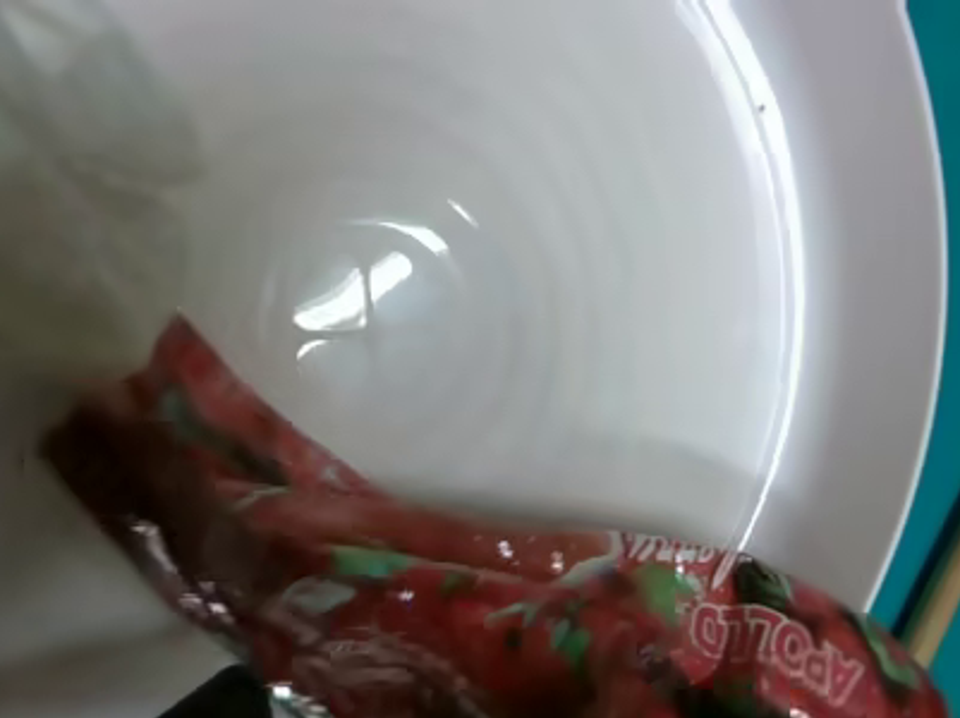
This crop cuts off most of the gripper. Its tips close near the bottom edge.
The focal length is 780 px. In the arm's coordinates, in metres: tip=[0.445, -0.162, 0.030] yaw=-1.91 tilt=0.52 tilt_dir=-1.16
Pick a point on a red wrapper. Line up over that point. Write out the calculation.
Red wrapper: pixel (487, 642)
Going straight down, the gripper lands at: (478, 707)
Offset right in the image ≈ 0.001 m
Offset up in the image ≈ 0.008 m
Image right, in the arm's axes = (cos(yaw), sin(yaw)) = (cos(-1.91), sin(-1.91)) = (-0.333, -0.943)
Image up, in the arm's axes = (-sin(yaw), cos(yaw)) = (0.943, -0.333)
Move = offset right * image right + offset up * image up = 0.001 * (-0.333, -0.943) + 0.008 * (0.943, -0.333) = (0.007, -0.004) m
Target = tip + move = (0.445, -0.162) + (0.007, -0.004) = (0.452, -0.166) m
Length of the move = sqrt(0.007^2 + (-0.004)^2) = 0.008 m
Lined up to begin with (within 0.02 m)? 0.008 < 0.02, so yes
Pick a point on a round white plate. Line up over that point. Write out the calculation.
Round white plate: pixel (566, 214)
Going straight down, the gripper lands at: (478, 707)
Offset right in the image ≈ 0.025 m
Offset up in the image ≈ 0.064 m
Image right, in the arm's axes = (cos(yaw), sin(yaw)) = (cos(-1.91), sin(-1.91)) = (-0.333, -0.943)
Image up, in the arm's axes = (-sin(yaw), cos(yaw)) = (0.943, -0.333)
Move = offset right * image right + offset up * image up = 0.025 * (-0.333, -0.943) + 0.064 * (0.943, -0.333) = (0.052, -0.045) m
Target = tip + move = (0.445, -0.162) + (0.052, -0.045) = (0.497, -0.207) m
Length of the move = sqrt(0.052^2 + (-0.045)^2) = 0.069 m
Lined up to begin with (within 0.02 m)? 0.069 >= 0.02, so no
